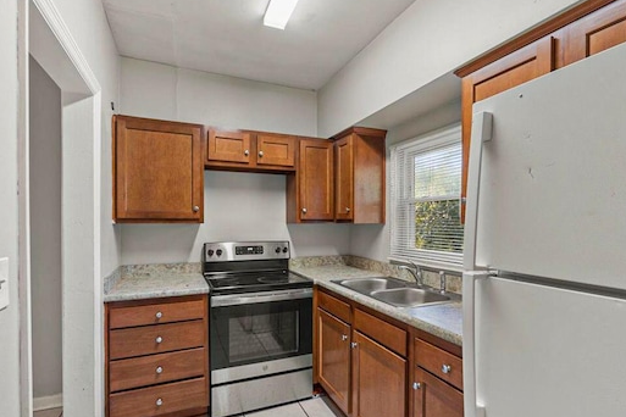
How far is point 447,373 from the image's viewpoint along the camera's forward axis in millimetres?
1305

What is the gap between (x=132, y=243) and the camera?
2597 millimetres

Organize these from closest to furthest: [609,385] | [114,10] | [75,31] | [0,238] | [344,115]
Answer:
[609,385], [0,238], [75,31], [114,10], [344,115]

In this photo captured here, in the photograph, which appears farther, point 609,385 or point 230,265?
point 230,265

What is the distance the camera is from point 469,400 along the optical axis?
34.8 inches

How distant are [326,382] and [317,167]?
1756mm

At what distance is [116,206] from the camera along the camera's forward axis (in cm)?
224

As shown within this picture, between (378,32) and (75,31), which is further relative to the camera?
(378,32)

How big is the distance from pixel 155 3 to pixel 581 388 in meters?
2.57

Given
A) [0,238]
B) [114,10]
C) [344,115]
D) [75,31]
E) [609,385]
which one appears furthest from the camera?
[344,115]

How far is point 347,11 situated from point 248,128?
135cm

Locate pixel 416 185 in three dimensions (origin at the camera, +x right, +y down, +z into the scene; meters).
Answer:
(0.81, -0.17, 2.57)

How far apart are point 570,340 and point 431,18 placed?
1.78 metres

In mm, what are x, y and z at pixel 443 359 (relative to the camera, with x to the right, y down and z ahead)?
(542, 632, 1328)

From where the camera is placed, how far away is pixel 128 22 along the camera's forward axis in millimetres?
2168

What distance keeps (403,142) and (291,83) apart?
1250mm

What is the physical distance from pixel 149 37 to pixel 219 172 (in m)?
1.11

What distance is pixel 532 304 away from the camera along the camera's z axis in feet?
2.45

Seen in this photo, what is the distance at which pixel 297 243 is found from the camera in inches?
124

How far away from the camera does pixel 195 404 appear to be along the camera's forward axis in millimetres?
2082

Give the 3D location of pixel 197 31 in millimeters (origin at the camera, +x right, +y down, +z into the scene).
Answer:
(-807, -1223, 2274)

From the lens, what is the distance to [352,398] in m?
2.01
